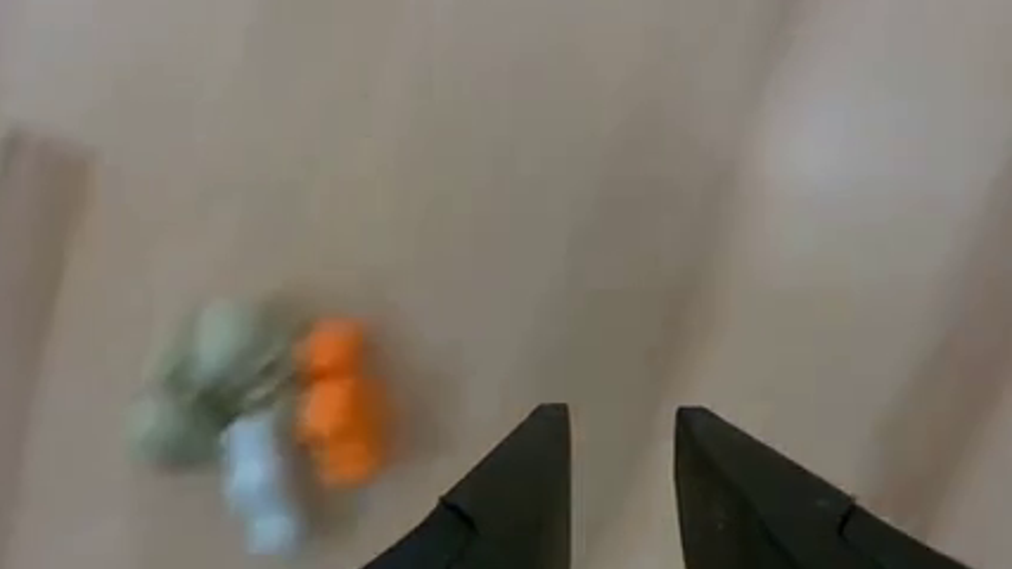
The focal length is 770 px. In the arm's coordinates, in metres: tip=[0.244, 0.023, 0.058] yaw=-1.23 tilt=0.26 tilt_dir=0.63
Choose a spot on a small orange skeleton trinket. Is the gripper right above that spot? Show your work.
Small orange skeleton trinket: at (340, 427)
Spot straight below the gripper: (621, 358)
Error right in the picture ≈ -0.061 m
Error up in the picture ≈ -0.013 m
Picture right, in the arm's axes = (cos(yaw), sin(yaw)) = (cos(-1.23), sin(-1.23)) = (0.334, -0.942)
Picture up, in the arm's axes = (-sin(yaw), cos(yaw)) = (0.942, 0.334)
Move = error right × picture right + error up × picture up = -0.061 × (0.334, -0.942) + (-0.013) × (0.942, 0.334) = (-0.033, 0.053) m
Goal = tip + move = (0.244, 0.023) + (-0.033, 0.053) = (0.211, 0.076) m
Length of the move = √((-0.033)² + 0.053²) = 0.062 m
Lined up (within 0.02 m)? 0.062 ≥ 0.02, so no
